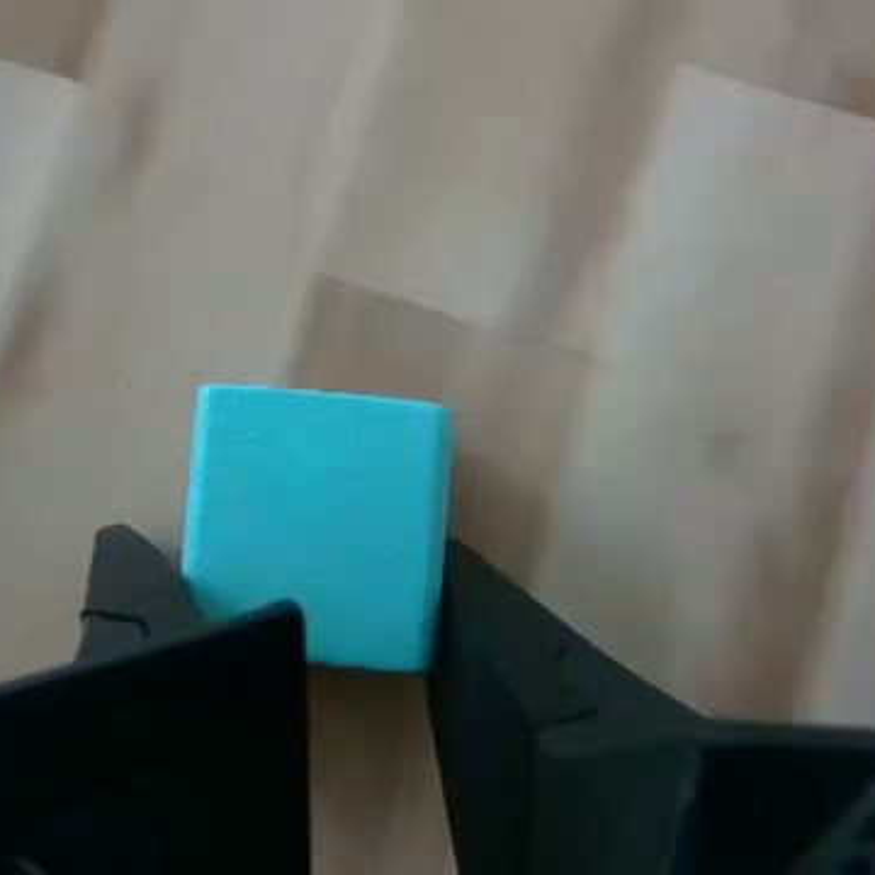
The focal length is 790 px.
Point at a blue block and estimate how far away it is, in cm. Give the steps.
Pixel: (317, 499)
Endpoints: (188, 516), (442, 539)
Size in pixels = sqrt((442 - 188)^2 + (539 - 516)^2) = 255 px
Actual size: about 3.0 cm
Depth = focal length * actual size / size in pixels = 790 * 3.0 / 255 = 9.3 cm
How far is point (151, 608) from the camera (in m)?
0.08
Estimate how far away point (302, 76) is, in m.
0.12
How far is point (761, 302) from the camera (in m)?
0.12
